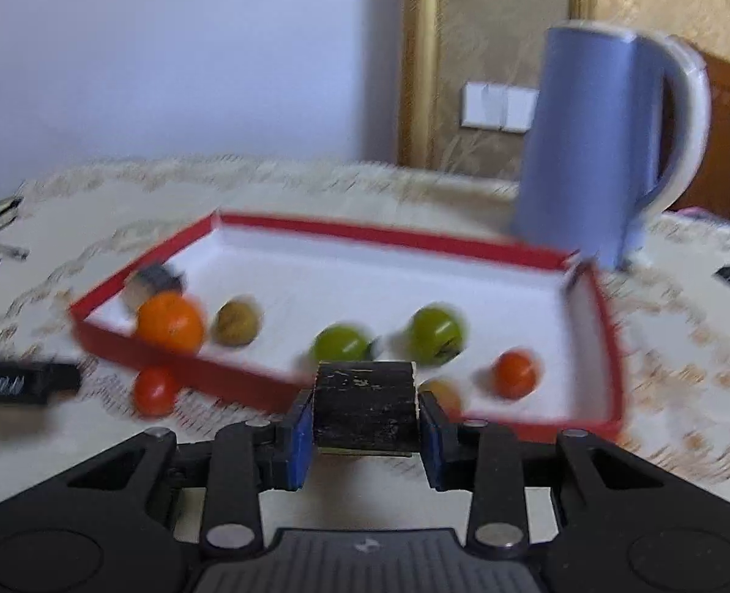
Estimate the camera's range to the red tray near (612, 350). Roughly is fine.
231 mm
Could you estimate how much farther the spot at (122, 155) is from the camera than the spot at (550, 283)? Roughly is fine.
656 mm
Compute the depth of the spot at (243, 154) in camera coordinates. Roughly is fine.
1006 mm
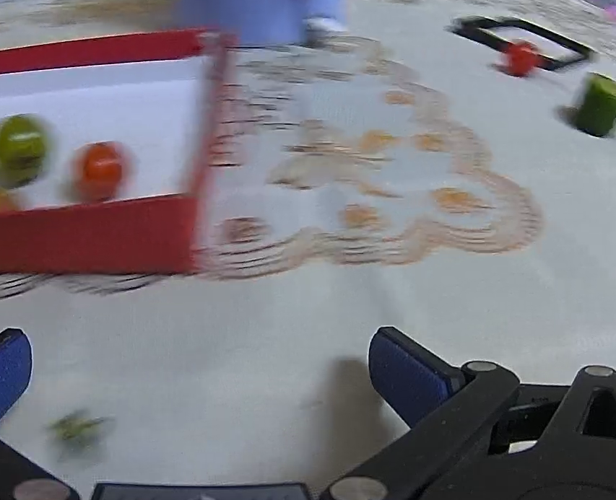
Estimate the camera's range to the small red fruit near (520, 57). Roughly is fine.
367 mm
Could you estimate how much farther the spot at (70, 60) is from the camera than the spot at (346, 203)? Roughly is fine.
79 mm
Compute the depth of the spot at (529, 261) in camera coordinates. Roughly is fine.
211 mm
